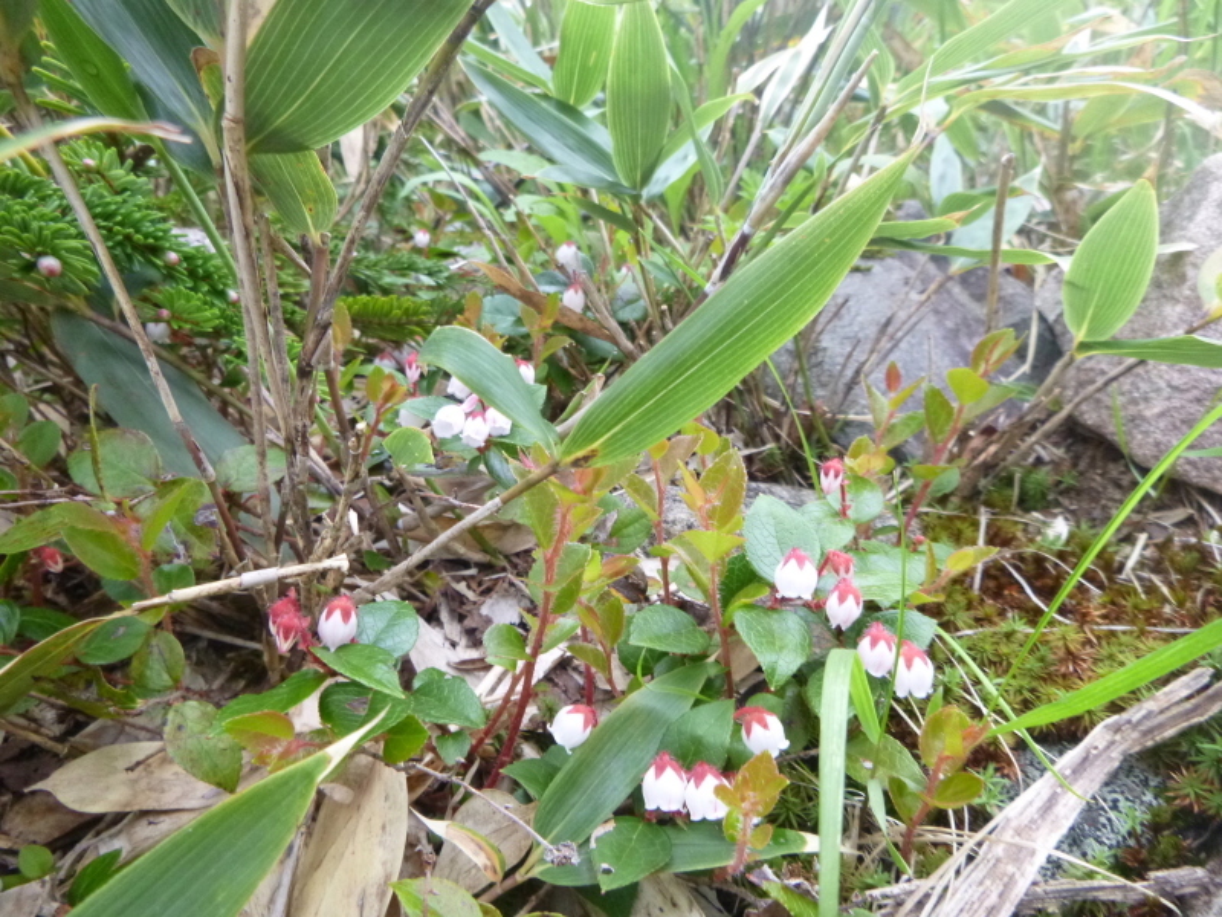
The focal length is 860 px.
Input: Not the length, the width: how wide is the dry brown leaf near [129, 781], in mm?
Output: 20 mm
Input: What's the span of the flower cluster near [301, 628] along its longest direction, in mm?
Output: 23 mm
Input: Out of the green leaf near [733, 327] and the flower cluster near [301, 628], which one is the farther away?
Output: the flower cluster
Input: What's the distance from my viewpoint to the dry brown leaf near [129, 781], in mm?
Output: 249 mm
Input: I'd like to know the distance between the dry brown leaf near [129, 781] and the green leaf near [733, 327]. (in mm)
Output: 215 mm
